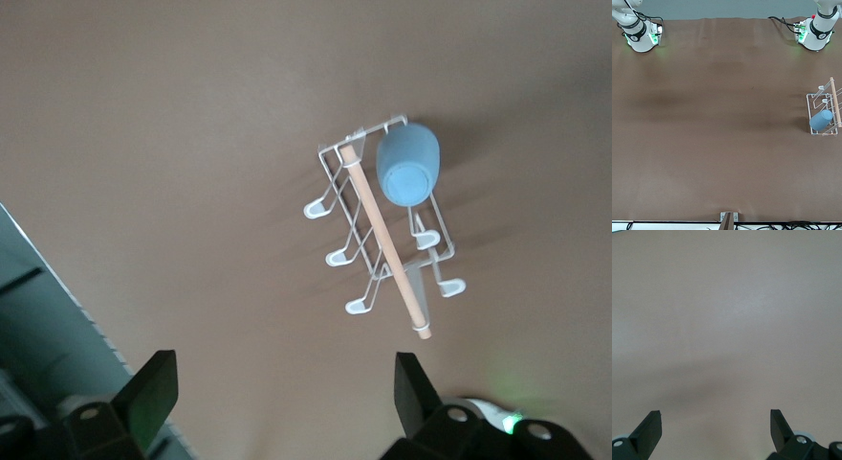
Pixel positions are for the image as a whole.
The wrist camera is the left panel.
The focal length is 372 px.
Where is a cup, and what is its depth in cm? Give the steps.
Location: (409, 165)
Opposite edges: (376, 165), (438, 165)
Span in the image = 438 - 376 = 62 px
Real span ≈ 7.0 cm
Depth = focal length × real span / span in the image = 372 × 7.0 / 62 = 42.0 cm
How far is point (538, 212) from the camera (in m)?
0.536
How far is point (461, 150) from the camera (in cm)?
52.2
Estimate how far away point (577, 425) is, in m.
0.670
